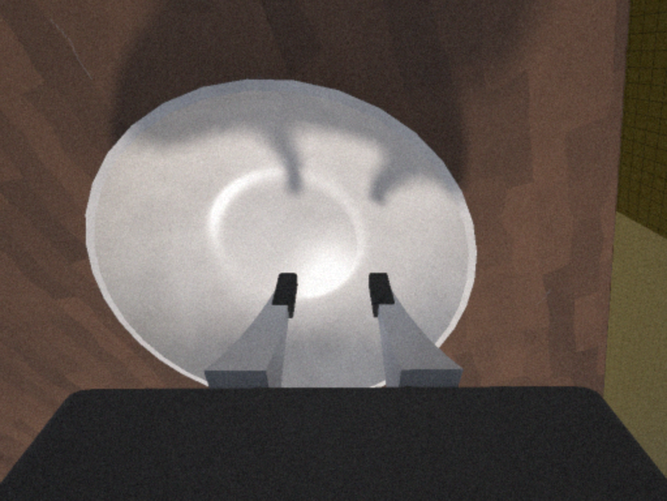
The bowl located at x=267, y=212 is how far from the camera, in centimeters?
15.3 cm
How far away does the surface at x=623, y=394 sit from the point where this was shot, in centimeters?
157.0 cm
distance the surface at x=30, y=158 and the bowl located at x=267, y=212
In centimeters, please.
10.8 cm
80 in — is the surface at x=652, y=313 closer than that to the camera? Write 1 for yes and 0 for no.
1
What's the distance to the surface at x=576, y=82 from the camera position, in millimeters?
128 mm
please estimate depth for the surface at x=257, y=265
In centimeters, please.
16.9 cm
